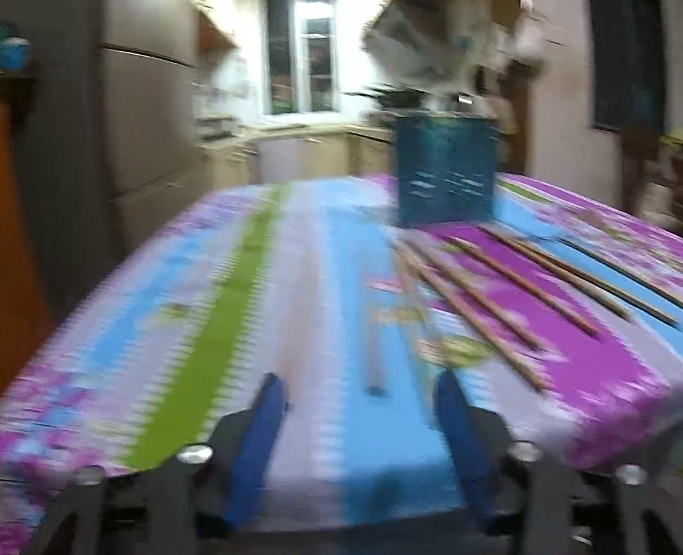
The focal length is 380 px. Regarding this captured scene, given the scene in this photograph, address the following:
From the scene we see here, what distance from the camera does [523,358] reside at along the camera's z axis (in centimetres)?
21.5

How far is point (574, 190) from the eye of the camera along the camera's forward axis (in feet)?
4.772

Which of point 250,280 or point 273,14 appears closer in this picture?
point 250,280

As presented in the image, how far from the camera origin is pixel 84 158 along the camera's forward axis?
2.118 feet

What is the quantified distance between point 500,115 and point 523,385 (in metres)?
1.543

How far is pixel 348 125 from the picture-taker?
2.946 metres

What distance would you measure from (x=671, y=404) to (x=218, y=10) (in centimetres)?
287.7

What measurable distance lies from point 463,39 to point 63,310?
2256 mm

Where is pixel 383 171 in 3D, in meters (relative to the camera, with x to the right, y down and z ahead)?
(0.200, -0.516, 1.761)

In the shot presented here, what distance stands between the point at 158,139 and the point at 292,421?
37.08 inches

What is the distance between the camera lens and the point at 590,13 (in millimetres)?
1113

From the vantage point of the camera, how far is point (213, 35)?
2.274 metres

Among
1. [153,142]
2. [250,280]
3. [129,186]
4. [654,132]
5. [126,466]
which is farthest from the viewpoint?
[654,132]

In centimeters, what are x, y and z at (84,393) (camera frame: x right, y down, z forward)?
(-17.9, 7.7, 20.5)

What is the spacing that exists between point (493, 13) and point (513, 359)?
1790mm

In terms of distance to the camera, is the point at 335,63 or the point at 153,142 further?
the point at 335,63

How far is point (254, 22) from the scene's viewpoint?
9.275ft

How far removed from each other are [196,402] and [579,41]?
6.153ft

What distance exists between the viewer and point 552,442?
151mm

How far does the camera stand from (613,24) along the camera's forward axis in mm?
1173

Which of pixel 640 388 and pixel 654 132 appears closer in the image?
pixel 640 388

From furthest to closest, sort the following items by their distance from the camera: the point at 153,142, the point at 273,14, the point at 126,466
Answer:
the point at 273,14, the point at 153,142, the point at 126,466

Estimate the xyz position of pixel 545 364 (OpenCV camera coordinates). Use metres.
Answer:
(0.129, 0.054, 0.207)
